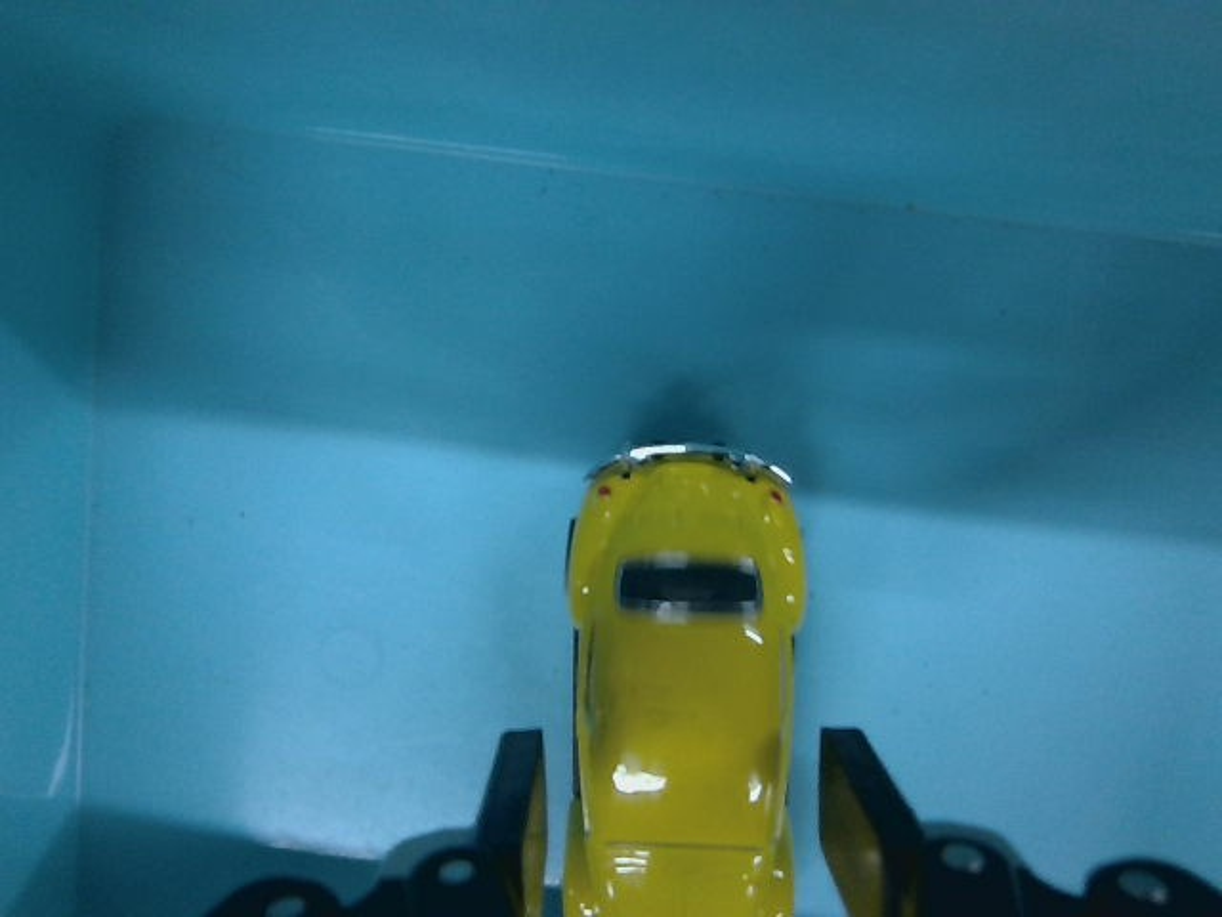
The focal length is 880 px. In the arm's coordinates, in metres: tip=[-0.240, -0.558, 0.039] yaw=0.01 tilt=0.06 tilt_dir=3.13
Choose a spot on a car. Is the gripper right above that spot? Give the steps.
Car: pixel (684, 577)
Going straight down, the gripper lands at: (682, 784)
Gap right in the image ≈ 0.000 m
Gap up in the image ≈ 0.038 m
Image right, in the arm's axes = (cos(yaw), sin(yaw)) = (cos(0.01), sin(0.01)) = (1.000, 0.010)
Image up, in the arm's axes = (-sin(yaw), cos(yaw)) = (-0.010, 1.000)
Move = gap right × image right + gap up × image up = 0.000 × (1.000, 0.010) + 0.038 × (-0.010, 1.000) = (0.000, 0.038) m
Goal = tip + move = (-0.240, -0.558) + (0.000, 0.038) = (-0.240, -0.520) m
Distance to move = √(0.000² + 0.038²) = 0.038 m
Lined up (within 0.02 m)? 0.038 ≥ 0.02, so no
